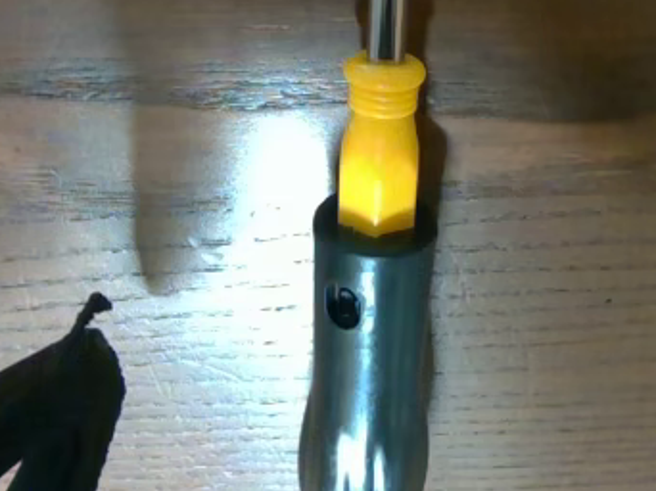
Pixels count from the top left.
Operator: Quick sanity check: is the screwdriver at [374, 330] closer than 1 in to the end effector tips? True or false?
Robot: true
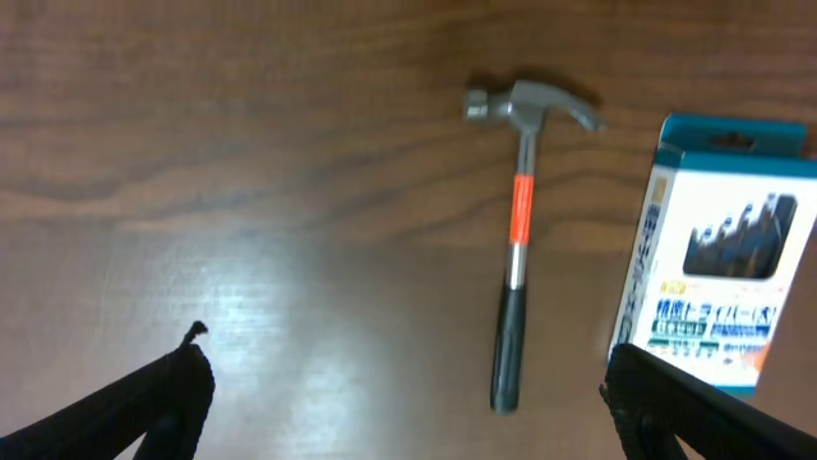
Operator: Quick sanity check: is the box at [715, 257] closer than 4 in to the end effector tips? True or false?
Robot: false
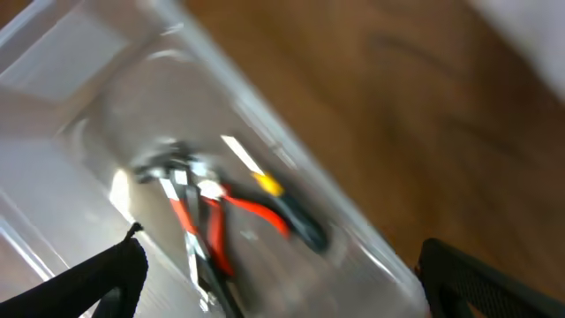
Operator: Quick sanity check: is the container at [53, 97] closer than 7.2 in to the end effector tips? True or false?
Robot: false
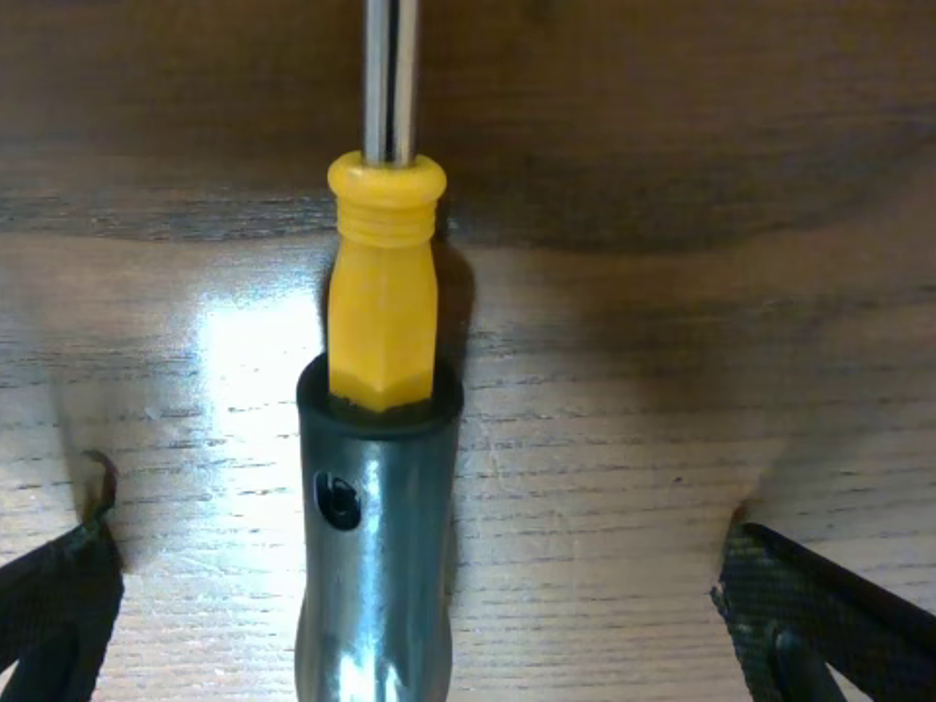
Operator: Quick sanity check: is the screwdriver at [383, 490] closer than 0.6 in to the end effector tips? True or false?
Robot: false
